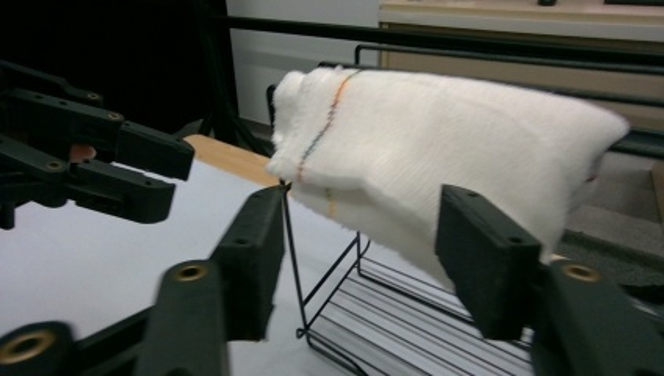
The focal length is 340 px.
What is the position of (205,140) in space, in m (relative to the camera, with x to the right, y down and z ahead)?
(-0.278, -0.105, 0.753)

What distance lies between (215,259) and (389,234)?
96 millimetres

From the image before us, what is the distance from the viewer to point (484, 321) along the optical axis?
7.7 centimetres

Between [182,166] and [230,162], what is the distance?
0.492 meters

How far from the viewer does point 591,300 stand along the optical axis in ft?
0.192

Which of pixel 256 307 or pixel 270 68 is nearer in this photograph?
pixel 256 307

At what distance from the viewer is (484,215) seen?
8.3 centimetres

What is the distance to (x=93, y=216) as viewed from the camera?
0.525 m

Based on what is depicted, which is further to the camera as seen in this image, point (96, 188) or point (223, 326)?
point (96, 188)

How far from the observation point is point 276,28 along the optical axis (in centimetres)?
125.3

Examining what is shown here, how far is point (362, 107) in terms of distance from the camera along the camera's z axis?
15.4 cm

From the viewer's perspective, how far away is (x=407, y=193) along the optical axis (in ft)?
0.450

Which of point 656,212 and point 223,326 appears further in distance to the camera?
point 656,212

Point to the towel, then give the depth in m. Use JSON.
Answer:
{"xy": [437, 157], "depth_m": 0.136}

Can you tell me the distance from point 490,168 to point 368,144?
0.050m

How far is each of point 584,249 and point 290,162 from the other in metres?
1.437

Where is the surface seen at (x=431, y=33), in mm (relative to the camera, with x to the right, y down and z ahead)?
(289, -445, 979)

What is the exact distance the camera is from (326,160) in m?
0.156
